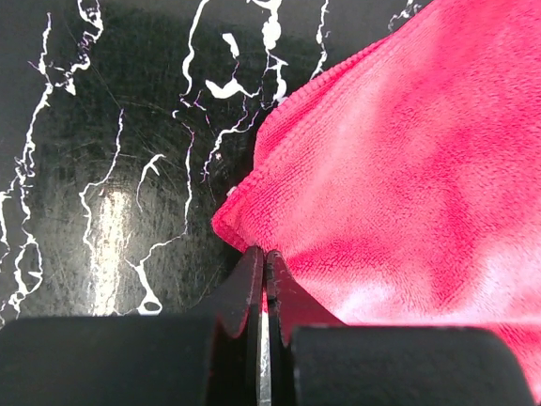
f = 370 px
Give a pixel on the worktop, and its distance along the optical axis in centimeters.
(x=111, y=127), 16 cm
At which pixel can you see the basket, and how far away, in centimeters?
not in view
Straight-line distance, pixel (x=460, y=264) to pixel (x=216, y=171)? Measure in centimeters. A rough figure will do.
about 12 cm
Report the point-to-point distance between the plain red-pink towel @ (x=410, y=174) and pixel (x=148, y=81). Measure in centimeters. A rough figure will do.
about 13 cm
